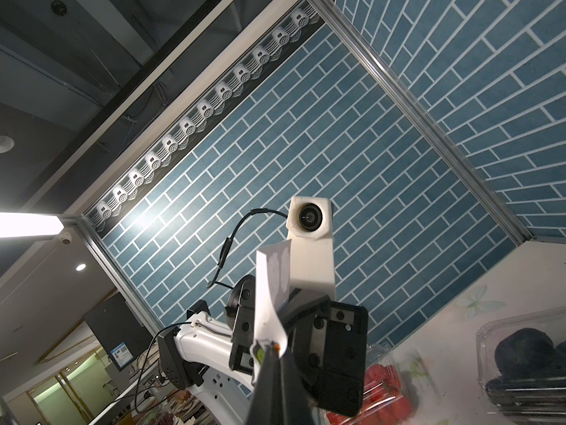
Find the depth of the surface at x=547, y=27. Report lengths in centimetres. 40.0 centimetres
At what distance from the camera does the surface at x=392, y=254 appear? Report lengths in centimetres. 73.5 centimetres
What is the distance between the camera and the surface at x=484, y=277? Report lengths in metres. 0.665 metres
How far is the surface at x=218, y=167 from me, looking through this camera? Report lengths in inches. 29.8 inches
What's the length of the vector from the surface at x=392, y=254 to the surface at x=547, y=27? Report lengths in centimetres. 51.9 centimetres
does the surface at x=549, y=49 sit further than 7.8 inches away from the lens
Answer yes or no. yes
